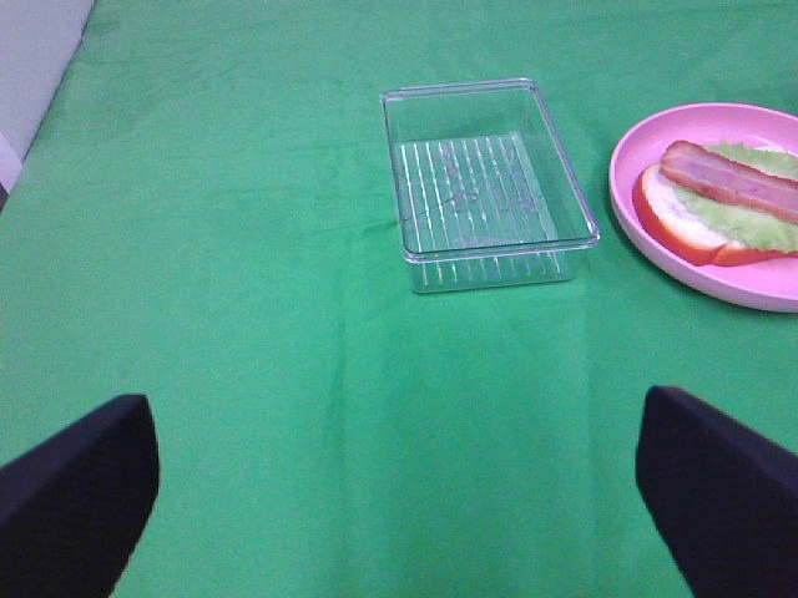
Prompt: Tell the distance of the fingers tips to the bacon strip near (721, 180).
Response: About 17.2in straight-line.

